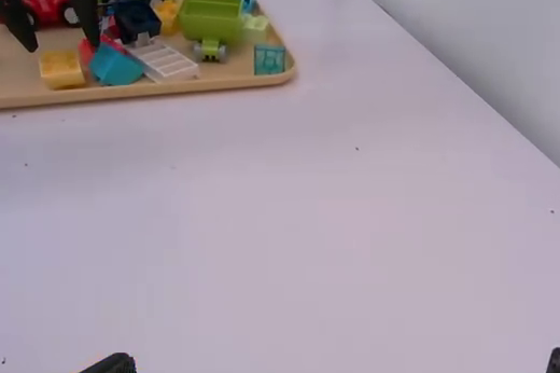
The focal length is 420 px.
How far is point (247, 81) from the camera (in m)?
0.432
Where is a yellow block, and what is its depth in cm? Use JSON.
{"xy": [59, 66], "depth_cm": 38.3}
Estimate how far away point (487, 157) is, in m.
0.400
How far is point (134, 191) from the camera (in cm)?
31.7
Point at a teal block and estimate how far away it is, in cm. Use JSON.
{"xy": [269, 57], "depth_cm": 44.6}
